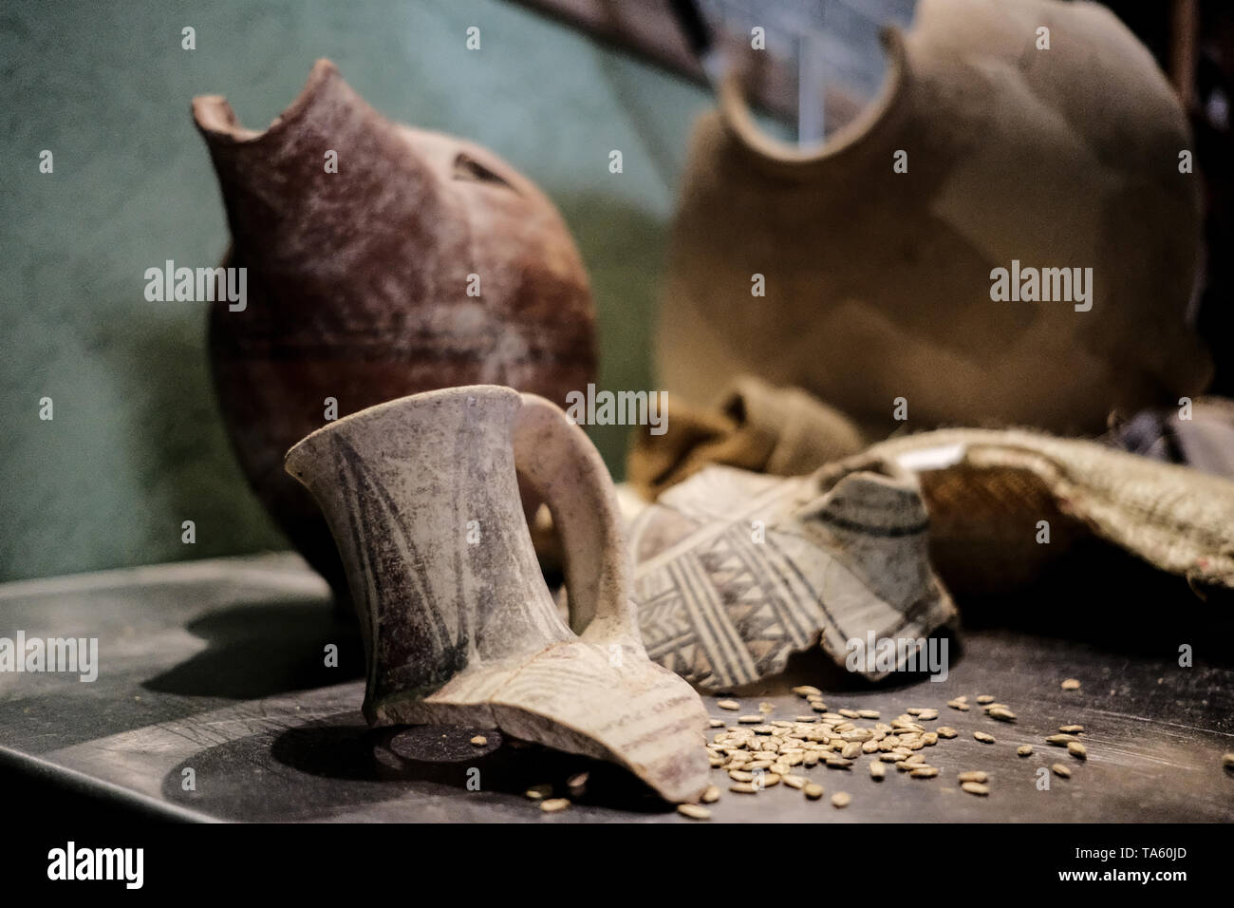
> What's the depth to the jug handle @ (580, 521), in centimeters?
38.1 cm
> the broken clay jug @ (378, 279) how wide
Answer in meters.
0.134 m
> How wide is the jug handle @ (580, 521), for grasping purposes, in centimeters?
2.0 cm
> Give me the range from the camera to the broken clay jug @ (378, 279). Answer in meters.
0.438 m
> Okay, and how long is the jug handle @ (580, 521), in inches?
3.2 in
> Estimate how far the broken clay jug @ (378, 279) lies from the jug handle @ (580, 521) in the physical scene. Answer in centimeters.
12.5 cm
